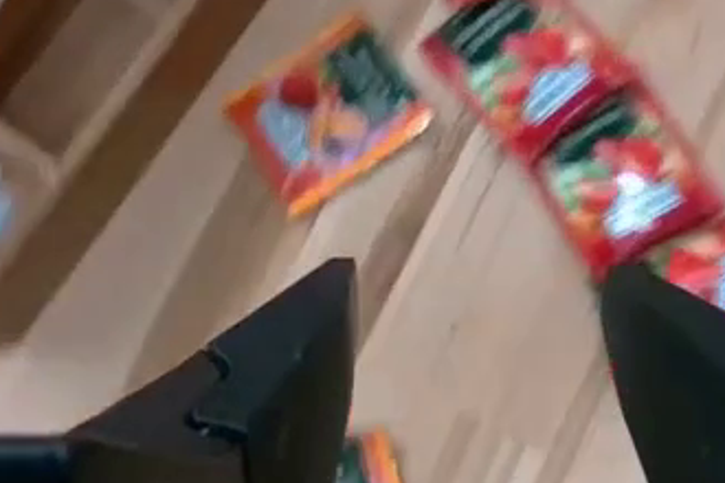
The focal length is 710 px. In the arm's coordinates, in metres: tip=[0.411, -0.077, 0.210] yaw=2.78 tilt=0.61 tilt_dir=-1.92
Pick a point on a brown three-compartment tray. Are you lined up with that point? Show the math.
Brown three-compartment tray: pixel (80, 69)
Going straight down, the gripper lands at: (462, 341)
Gap right in the image ≈ -0.172 m
Gap up in the image ≈ 0.122 m
Image right, in the arm's axes = (cos(yaw), sin(yaw)) = (cos(2.78), sin(2.78)) = (-0.935, 0.354)
Image up, in the arm's axes = (-sin(yaw), cos(yaw)) = (-0.354, -0.935)
Move = gap right × image right + gap up × image up = -0.172 × (-0.935, 0.354) + 0.122 × (-0.354, -0.935) = (0.118, -0.175) m
New position = tip + move = (0.411, -0.077) + (0.118, -0.175) = (0.529, -0.252) m
Distance to move = √(0.118² + (-0.175)²) = 0.211 m
Lined up (within 0.02 m)? 0.211 ≥ 0.02, so no
